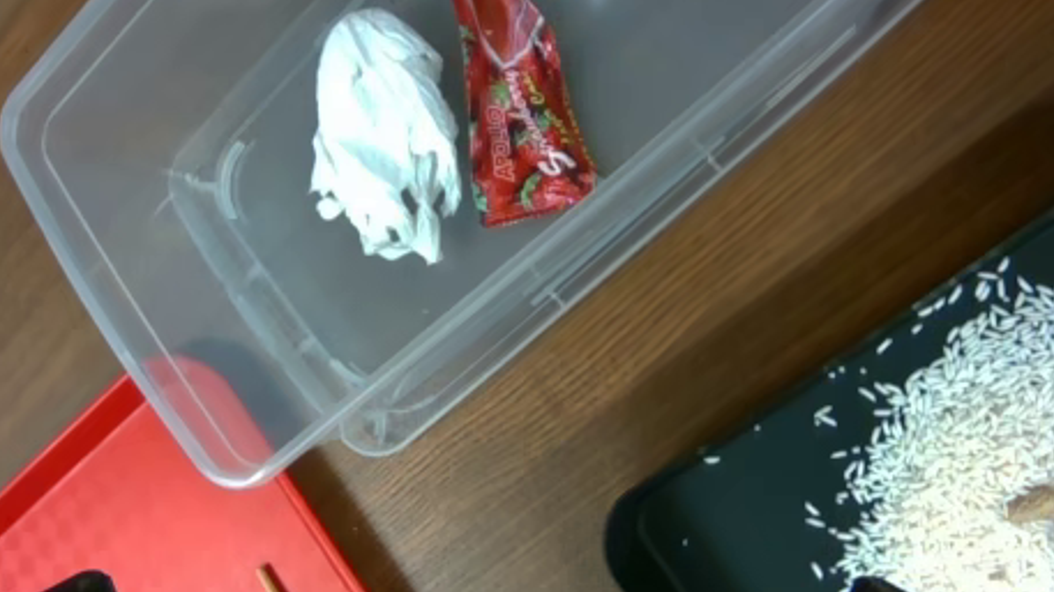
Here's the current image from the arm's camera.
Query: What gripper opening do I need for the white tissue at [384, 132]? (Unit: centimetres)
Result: Probably around 6.1 cm.
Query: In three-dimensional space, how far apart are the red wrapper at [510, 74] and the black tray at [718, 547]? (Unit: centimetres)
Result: They're about 21.4 cm apart.
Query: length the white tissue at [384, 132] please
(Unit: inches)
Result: Best guess, 4.0 in.
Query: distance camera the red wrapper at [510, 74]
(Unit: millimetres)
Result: The red wrapper at [510, 74] sits about 315 mm away.
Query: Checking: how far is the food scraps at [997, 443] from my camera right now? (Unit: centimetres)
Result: Maybe 27.5 cm.
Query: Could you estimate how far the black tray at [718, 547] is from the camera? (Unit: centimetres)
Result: Somewhere near 30.5 cm.
